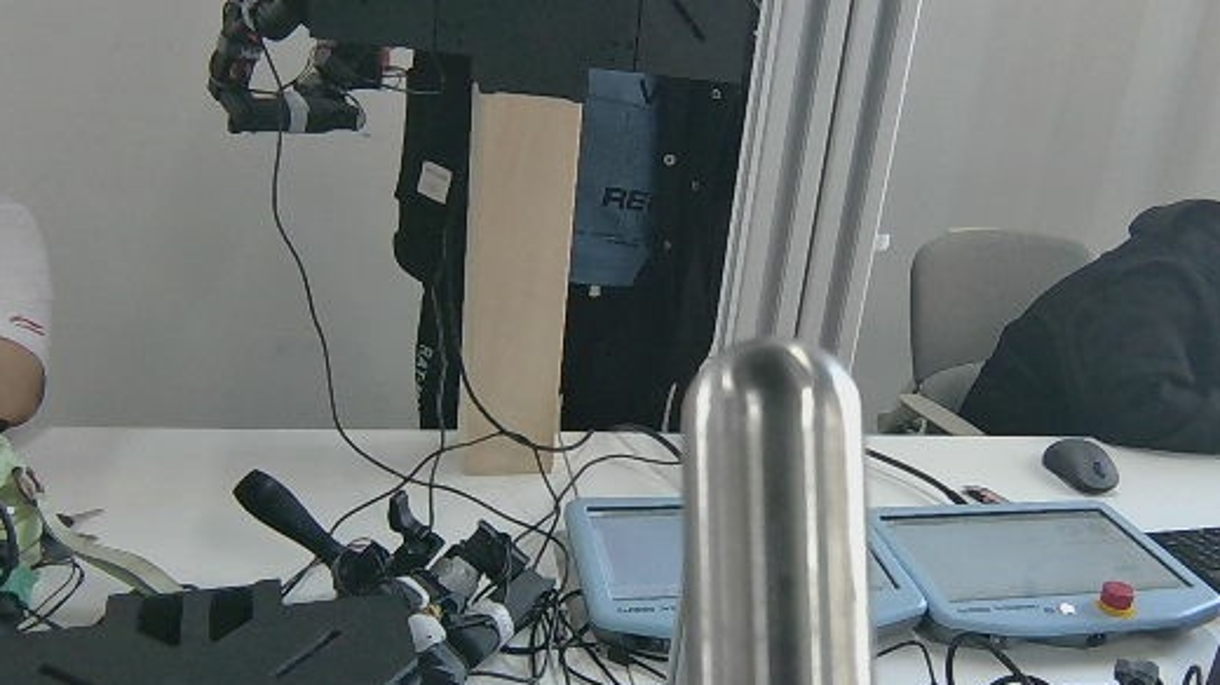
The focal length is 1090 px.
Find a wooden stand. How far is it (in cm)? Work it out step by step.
Position in the image: (524, 151)
Edges: (501, 472), (528, 96)
Size in the image = sqrt((528 - 501)^2 + (472 - 96)^2) = 377 px
Actual size: about 39.0 cm
Distance = focal length * actual size / size in the image = 1090 * 39.0 / 377 = 112.8 cm
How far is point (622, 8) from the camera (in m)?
1.02
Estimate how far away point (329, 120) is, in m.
1.26
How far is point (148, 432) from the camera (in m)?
1.16
